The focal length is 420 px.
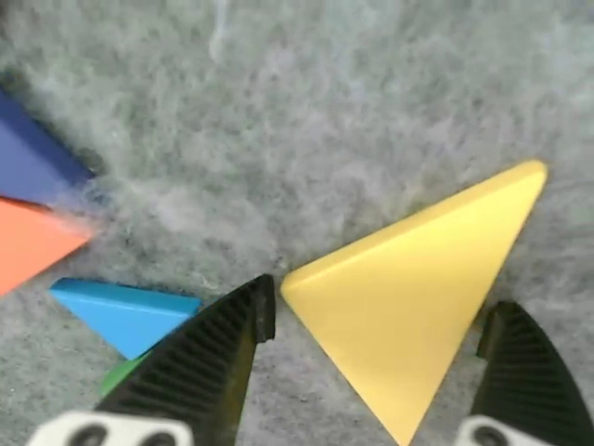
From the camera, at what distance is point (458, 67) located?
0.089 metres

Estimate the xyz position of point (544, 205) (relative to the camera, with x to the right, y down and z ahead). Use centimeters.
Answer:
(6.1, -0.3, 10.2)

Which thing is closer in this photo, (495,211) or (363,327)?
(495,211)

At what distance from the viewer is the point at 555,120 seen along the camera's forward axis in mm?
92

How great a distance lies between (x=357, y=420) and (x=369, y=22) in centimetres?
13.5

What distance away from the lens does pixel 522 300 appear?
118mm

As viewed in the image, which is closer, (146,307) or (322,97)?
(322,97)

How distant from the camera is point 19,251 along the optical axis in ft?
0.407

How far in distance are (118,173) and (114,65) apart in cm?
2.9

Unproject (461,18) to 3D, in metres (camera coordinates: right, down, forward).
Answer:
(0.034, -0.040, 0.085)

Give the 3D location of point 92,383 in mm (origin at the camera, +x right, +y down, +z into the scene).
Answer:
(-79, 65, 167)

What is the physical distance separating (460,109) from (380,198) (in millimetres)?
28

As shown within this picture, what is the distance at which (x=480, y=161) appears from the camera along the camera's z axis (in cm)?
9.9

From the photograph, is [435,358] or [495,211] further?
[435,358]

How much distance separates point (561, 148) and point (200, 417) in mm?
95

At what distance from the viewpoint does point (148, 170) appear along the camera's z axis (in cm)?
11.5

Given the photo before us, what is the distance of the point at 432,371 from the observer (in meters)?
0.131

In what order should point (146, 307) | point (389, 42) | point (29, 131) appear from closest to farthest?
point (389, 42), point (29, 131), point (146, 307)

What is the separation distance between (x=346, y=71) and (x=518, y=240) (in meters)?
0.061

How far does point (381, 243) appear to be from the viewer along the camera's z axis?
109 millimetres

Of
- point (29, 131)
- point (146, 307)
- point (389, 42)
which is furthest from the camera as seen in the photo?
point (146, 307)

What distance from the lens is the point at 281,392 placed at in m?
0.155

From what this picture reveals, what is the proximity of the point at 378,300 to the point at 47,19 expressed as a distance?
0.108 metres
